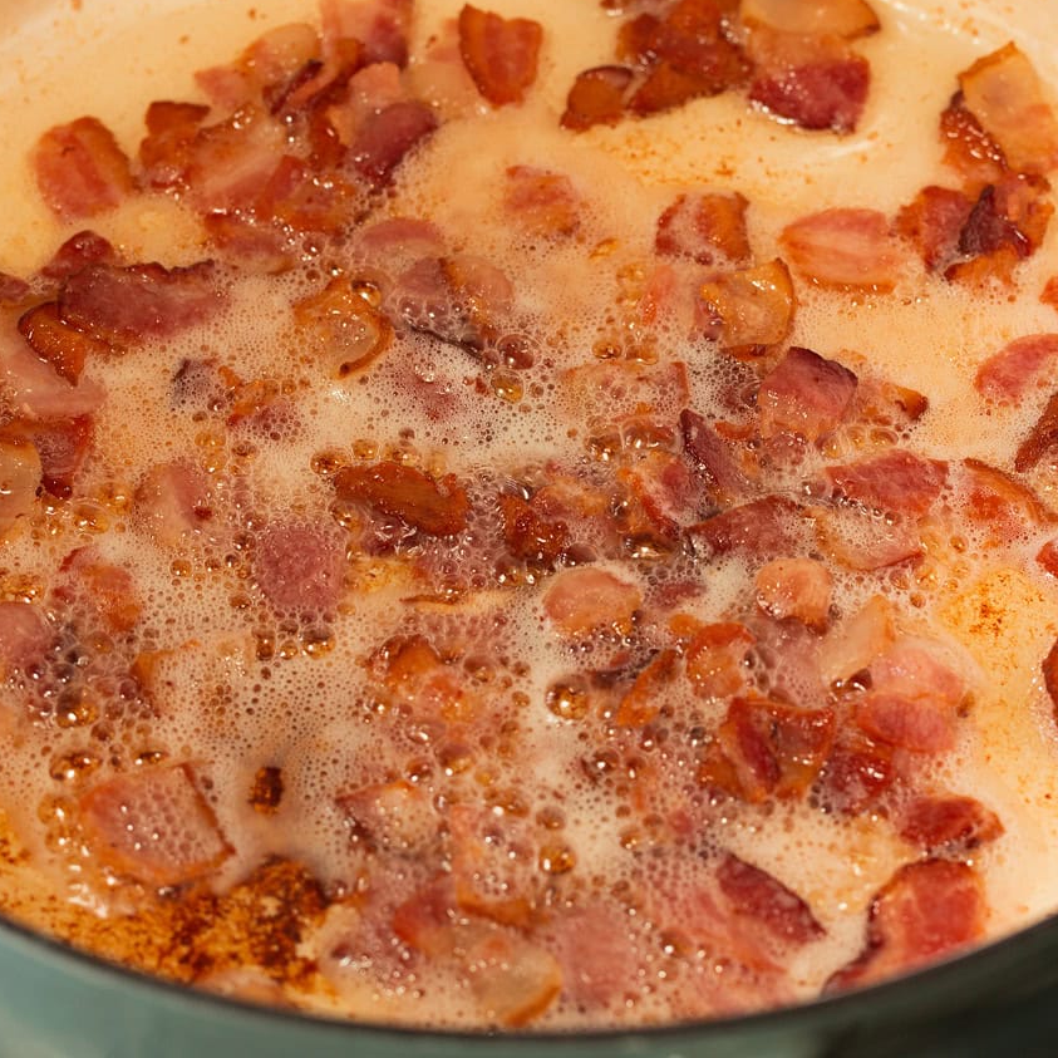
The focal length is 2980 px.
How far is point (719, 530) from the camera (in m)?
0.459
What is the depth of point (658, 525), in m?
0.461
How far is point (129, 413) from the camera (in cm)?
47.6
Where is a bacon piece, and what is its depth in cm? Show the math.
Position in the image: (916, 921)
Opposite edges: (823, 990), (977, 874)
Span in pixels = sqrt((977 - 823)**2 + (990 - 874)**2) = 193 px
Physical span ~ 2.7 cm
Distance from the camera = focal length * physical span / span in pixels = 2980 * 2.7 / 193 = 41.7 cm
